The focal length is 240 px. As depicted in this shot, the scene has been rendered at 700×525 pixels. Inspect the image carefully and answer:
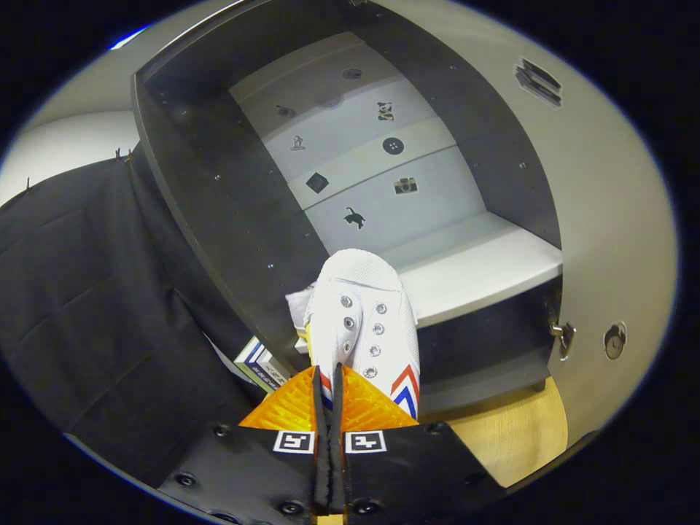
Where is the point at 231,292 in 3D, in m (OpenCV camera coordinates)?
(-0.121, 0.035, 0.222)

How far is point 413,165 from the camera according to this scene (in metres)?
0.41

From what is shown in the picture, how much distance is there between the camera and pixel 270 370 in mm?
369

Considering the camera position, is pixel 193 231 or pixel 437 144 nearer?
pixel 193 231

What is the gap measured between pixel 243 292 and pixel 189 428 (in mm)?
842

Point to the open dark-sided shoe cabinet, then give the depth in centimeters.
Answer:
[209,219], 23.3 centimeters

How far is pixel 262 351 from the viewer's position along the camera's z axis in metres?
0.40

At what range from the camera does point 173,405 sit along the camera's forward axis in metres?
0.51

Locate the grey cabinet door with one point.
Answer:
[603,240]

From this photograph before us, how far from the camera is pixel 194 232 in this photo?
0.21m

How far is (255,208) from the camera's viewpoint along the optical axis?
1.056 ft

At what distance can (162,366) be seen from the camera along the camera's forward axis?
56.6 cm

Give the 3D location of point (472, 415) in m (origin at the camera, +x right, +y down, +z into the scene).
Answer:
(0.220, 0.297, 0.290)

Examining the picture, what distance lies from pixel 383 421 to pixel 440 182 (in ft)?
1.47

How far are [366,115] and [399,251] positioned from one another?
31.9cm

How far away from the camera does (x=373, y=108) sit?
1.233 ft

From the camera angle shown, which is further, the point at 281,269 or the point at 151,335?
the point at 151,335

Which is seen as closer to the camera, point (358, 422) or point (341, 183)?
point (358, 422)

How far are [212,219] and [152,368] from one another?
2.509 feet
